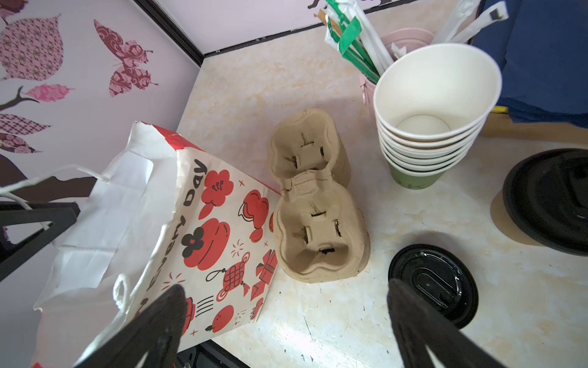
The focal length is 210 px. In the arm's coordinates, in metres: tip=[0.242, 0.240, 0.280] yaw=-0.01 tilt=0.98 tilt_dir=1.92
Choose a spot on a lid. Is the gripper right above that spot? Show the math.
Lid: pixel (423, 265)
Going straight down, the gripper lands at: (369, 284)
Error right in the image: about 0.075 m
Error up in the image: about 0.023 m
Image right, in the arm's axes = (cos(yaw), sin(yaw)) = (cos(-0.01), sin(-0.01)) = (1.000, -0.010)
Image up, in the arm's axes = (-sin(yaw), cos(yaw)) = (0.010, 1.000)
Move = error right * image right + error up * image up = 0.075 * (1.000, -0.010) + 0.023 * (0.010, 1.000) = (0.075, 0.022) m
Target = tip + move = (0.242, 0.240) + (0.075, 0.022) = (0.317, 0.262) m
Distance to move = sqrt(0.075^2 + 0.022^2) = 0.078 m
Lined up (within 0.02 m)? 0.078 >= 0.02, so no
